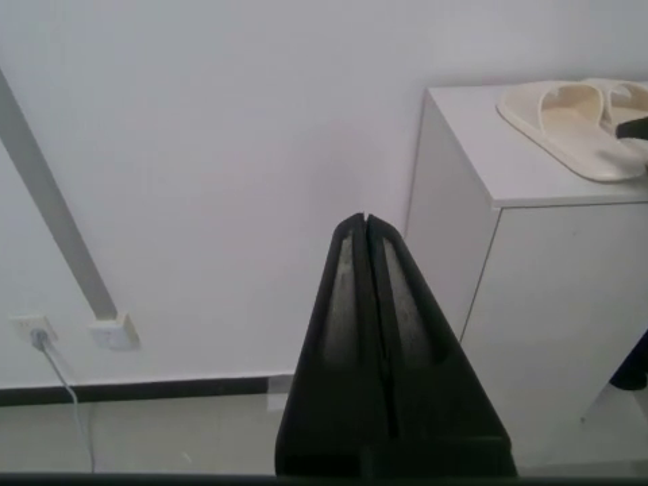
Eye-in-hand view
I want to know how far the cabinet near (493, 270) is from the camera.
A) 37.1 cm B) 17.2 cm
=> A
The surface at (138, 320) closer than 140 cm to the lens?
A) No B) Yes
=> B
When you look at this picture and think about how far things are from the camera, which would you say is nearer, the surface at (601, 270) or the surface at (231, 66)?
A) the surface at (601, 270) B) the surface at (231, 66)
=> A
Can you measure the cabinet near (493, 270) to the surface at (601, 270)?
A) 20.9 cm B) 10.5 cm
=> B
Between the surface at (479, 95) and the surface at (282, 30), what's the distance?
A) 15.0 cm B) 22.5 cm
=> B
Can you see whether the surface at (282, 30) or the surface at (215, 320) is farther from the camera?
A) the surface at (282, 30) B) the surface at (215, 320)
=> B
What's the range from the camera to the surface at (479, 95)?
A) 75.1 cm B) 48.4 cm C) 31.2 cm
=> B
